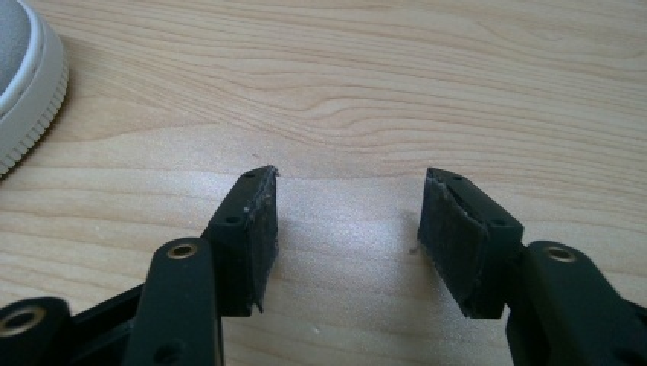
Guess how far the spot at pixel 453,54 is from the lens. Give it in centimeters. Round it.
It's about 15 centimeters away.
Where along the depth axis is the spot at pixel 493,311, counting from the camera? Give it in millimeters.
Roughly 72 millimeters.
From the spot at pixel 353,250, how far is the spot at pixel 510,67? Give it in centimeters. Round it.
11 centimeters or so.
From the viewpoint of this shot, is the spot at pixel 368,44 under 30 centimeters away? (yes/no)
Yes
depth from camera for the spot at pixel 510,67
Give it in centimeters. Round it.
Approximately 15 centimeters.
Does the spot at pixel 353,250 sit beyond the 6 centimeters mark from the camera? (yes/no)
Yes
